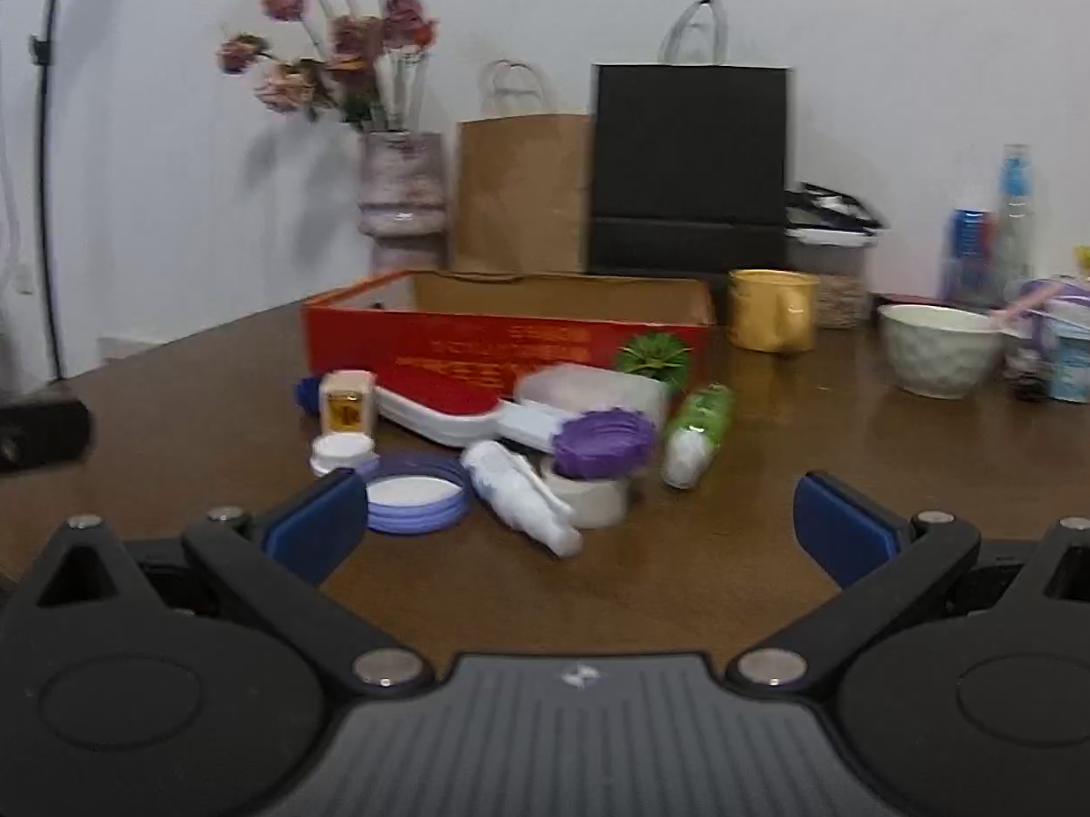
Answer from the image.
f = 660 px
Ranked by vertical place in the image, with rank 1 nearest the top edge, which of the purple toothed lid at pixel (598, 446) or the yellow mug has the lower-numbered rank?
The yellow mug
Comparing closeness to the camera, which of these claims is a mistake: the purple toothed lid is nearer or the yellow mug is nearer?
The yellow mug is nearer
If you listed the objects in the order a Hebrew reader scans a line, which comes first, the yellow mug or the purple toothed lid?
The yellow mug
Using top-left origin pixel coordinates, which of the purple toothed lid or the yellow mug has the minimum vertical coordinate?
The yellow mug
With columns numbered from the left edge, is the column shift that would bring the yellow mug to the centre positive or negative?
Negative
